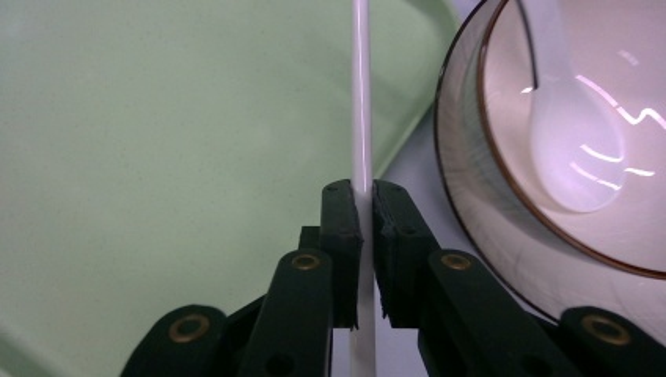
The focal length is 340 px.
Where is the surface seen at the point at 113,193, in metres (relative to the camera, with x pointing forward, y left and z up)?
(0.169, 0.108, -0.002)

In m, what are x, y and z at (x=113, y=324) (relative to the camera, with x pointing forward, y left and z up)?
(0.161, 0.104, -0.064)

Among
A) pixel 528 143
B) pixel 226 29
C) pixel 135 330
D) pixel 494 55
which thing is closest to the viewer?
pixel 494 55

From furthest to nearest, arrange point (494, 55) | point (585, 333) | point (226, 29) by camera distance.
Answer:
point (226, 29), point (494, 55), point (585, 333)

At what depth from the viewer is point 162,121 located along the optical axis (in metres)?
0.174

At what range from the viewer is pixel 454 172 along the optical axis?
0.146 m

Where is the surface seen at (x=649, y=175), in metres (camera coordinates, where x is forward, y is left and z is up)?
(0.150, -0.141, 0.006)

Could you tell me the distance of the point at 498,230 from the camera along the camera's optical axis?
0.486 feet

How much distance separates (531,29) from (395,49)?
0.253 feet

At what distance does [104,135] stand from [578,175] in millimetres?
226

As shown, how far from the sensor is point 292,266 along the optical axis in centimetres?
6.7

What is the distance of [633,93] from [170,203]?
224mm

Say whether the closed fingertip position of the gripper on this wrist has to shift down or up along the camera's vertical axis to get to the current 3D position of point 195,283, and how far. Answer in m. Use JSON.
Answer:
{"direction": "down", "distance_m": 0.037}

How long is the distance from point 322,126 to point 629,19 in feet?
0.449

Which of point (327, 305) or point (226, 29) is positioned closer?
point (327, 305)

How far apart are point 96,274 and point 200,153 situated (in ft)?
0.250

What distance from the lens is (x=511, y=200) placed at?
11.6 cm

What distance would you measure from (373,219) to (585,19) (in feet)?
0.451

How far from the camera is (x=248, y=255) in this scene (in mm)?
166

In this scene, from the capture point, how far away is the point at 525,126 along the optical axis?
0.454 feet

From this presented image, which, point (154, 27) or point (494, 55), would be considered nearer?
point (494, 55)

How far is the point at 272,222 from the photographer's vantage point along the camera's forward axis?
16.8 cm

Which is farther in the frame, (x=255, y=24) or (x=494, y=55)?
(x=255, y=24)

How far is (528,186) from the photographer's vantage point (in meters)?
0.146

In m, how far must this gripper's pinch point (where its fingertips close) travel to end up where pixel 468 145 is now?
0.056

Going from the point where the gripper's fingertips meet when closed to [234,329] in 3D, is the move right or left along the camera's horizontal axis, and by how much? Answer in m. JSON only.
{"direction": "left", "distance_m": 0.027}

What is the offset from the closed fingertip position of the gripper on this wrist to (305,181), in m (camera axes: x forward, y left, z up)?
(0.059, 0.022, 0.012)
